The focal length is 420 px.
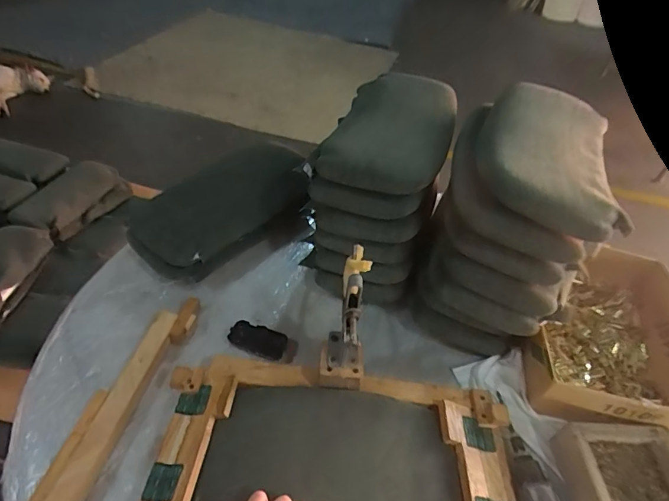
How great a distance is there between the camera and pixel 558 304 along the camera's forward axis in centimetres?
68.4

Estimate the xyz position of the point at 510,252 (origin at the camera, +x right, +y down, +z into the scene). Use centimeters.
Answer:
(27.2, 0.3, 64.5)

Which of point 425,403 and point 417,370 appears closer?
point 425,403

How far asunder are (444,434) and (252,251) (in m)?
0.552

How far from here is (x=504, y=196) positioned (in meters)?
0.605

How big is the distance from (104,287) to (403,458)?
68.5cm

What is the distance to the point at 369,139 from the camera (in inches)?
27.29

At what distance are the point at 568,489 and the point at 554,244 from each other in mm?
384

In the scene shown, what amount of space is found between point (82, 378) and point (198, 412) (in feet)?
0.812

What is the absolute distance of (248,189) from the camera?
894mm

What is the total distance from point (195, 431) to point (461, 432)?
400mm

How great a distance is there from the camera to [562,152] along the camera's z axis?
2.258 ft

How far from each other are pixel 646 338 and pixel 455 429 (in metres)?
0.511

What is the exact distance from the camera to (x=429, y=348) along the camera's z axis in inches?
33.06

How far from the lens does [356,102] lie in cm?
87.0

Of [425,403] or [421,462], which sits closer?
[421,462]

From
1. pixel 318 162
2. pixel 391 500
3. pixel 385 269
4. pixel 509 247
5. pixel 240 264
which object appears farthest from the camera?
pixel 240 264

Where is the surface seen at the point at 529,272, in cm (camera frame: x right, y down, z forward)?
(30.4, 3.5, 65.3)

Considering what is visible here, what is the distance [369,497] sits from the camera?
0.574 meters

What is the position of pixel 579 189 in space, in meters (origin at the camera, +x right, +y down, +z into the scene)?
(0.357, -0.089, 0.610)

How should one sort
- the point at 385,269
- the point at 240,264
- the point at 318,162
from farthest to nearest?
the point at 240,264 > the point at 385,269 > the point at 318,162

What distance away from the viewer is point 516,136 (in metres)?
0.693
